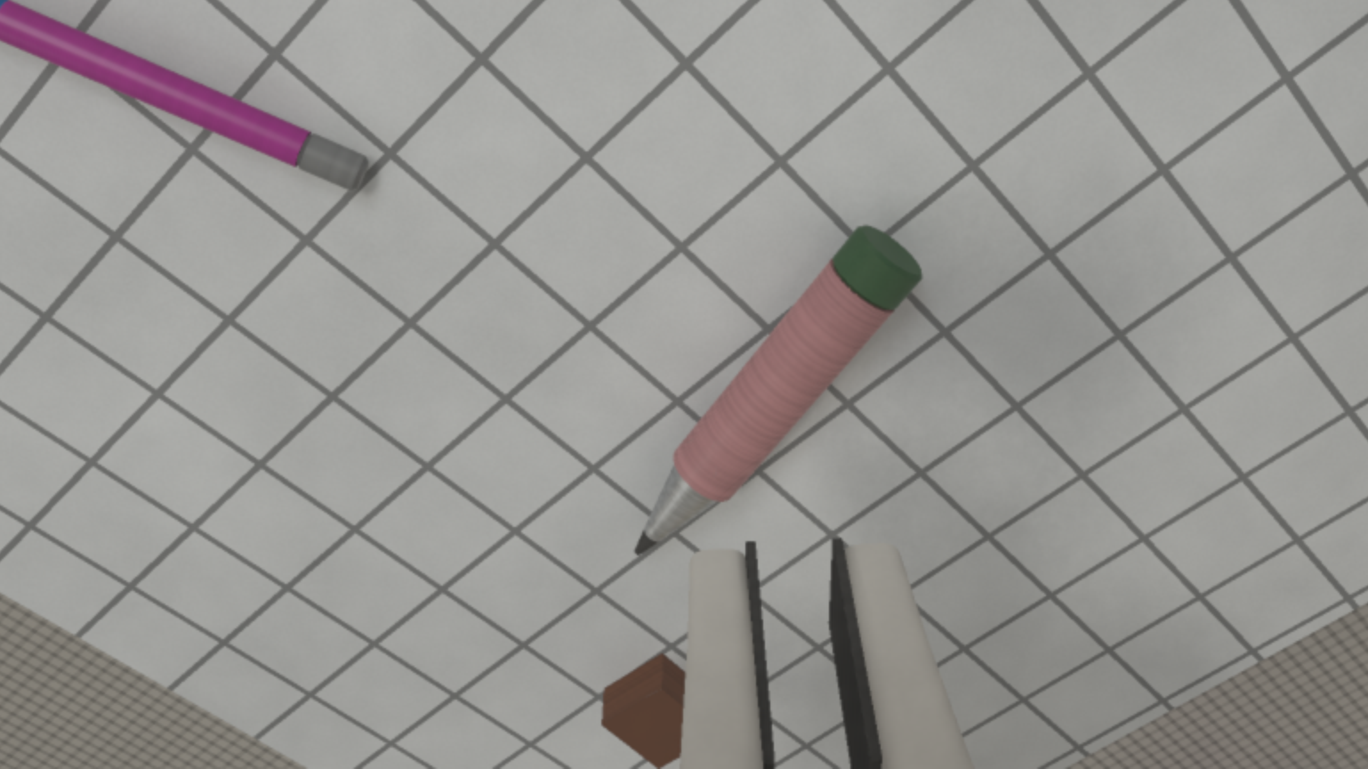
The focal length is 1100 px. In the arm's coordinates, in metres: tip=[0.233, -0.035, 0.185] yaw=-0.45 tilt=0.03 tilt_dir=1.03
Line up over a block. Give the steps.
Block: at (648, 711)
Spot straight below the gripper: (738, 168)
Error right in the picture ≈ -0.029 m
Error up in the picture ≈ -0.163 m
Picture right, in the arm's axes = (cos(yaw), sin(yaw)) = (cos(-0.45), sin(-0.45)) = (0.900, -0.435)
Picture up, in the arm's axes = (-sin(yaw), cos(yaw)) = (0.435, 0.900)
Move = error right · picture right + error up · picture up = -0.029 · (0.900, -0.435) + (-0.163) · (0.435, 0.900) = (-0.097, -0.134) m
Target = tip + move = (0.233, -0.035) + (-0.097, -0.134) = (0.136, -0.169) m
Length of the move = √((-0.097)² + (-0.134)²) = 0.165 m
Lined up before moving (within 0.02 m)? 0.165 ≥ 0.02, so no
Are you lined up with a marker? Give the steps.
Marker: at (785, 376)
Spot straight below the gripper: (738, 168)
Error right in the picture ≈ 0.010 m
Error up in the picture ≈ -0.045 m
Picture right, in the arm's axes = (cos(yaw), sin(yaw)) = (cos(-0.45), sin(-0.45)) = (0.900, -0.435)
Picture up, in the arm's axes = (-sin(yaw), cos(yaw)) = (0.435, 0.900)
Move = error right · picture right + error up · picture up = 0.010 · (0.900, -0.435) + (-0.045) · (0.435, 0.900) = (-0.011, -0.045) m
Target = tip + move = (0.233, -0.035) + (-0.011, -0.045) = (0.222, -0.080) m
Length of the move = √((-0.011)² + (-0.045)²) = 0.046 m
Lined up (within 0.02 m)? 0.046 ≥ 0.02, so no
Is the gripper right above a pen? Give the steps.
Pen: at (148, 82)
Spot straight below the gripper: (738, 168)
Error right in the picture ≈ -0.123 m
Error up in the picture ≈ 0.027 m
Picture right, in the arm's axes = (cos(yaw), sin(yaw)) = (cos(-0.45), sin(-0.45)) = (0.900, -0.435)
Picture up, in the arm's axes = (-sin(yaw), cos(yaw)) = (0.435, 0.900)
Move = error right · picture right + error up · picture up = -0.123 · (0.900, -0.435) + 0.027 · (0.435, 0.900) = (-0.099, 0.078) m
Target = tip + move = (0.233, -0.035) + (-0.099, 0.078) = (0.134, 0.043) m
Length of the move = √((-0.099)² + 0.078²) = 0.126 m
Lined up (within 0.02 m)? 0.126 ≥ 0.02, so no
